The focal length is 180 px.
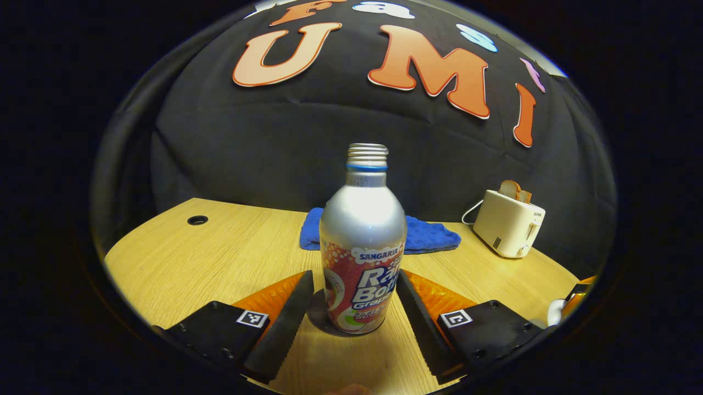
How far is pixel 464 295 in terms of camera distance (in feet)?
0.614

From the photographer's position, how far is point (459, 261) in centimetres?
29.4

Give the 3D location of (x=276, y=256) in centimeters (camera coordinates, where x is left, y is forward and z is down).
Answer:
(12.1, 25.0, 10.2)

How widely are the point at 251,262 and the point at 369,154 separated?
24.5 centimetres

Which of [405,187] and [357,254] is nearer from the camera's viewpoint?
[357,254]

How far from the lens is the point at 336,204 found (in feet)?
0.337

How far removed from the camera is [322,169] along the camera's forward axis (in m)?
0.406

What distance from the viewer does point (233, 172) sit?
1.272ft

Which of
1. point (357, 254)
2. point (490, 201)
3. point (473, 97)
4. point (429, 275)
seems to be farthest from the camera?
point (490, 201)

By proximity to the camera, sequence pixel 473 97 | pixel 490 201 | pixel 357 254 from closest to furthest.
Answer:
pixel 357 254, pixel 473 97, pixel 490 201

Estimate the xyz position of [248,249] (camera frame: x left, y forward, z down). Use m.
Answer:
(0.174, 0.249, 0.095)

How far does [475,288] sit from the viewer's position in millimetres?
201

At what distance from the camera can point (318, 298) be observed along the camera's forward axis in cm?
17.6

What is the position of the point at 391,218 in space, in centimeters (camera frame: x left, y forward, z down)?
(-2.2, 9.8, 1.2)

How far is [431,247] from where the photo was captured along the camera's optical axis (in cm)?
31.3

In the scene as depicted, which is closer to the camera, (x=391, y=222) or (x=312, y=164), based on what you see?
(x=391, y=222)

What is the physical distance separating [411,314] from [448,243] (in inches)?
11.31

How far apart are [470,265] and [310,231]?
0.334m

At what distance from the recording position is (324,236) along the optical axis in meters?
0.105

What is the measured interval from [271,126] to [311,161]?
14.0cm

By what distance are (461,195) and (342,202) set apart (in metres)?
0.501

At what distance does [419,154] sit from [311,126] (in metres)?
0.272

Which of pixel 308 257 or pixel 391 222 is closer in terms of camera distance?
pixel 391 222
